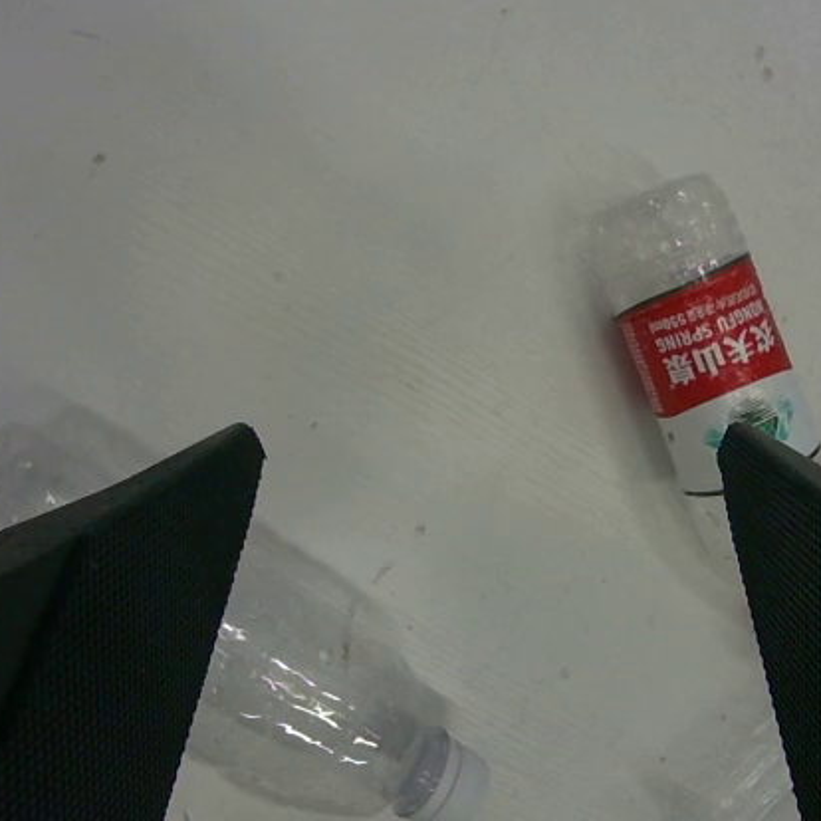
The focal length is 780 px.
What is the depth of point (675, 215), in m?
0.310
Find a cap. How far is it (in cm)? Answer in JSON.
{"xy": [463, 782], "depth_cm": 27.9}
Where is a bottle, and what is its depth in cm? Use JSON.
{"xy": [679, 280], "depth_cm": 30.8}
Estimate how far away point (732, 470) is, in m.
0.143
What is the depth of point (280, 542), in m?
0.301
